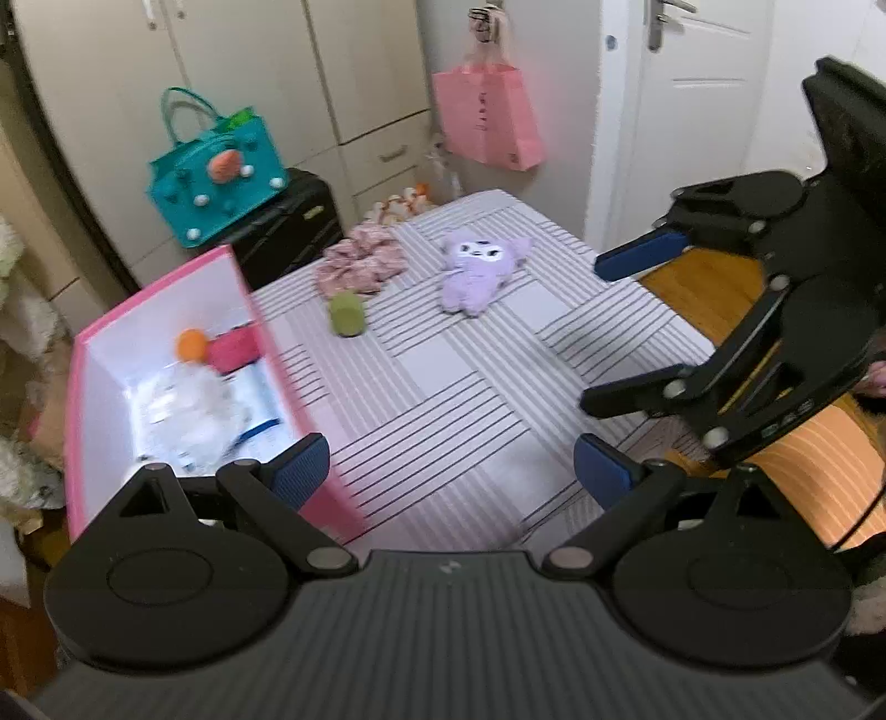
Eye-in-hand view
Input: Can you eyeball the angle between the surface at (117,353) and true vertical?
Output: 0 degrees.
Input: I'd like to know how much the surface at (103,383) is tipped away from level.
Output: 89 degrees.
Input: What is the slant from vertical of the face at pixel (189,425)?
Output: 56 degrees.
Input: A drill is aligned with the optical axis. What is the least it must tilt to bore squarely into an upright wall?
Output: 52 degrees.
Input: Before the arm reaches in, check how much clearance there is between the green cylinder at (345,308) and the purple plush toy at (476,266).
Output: 78 mm.
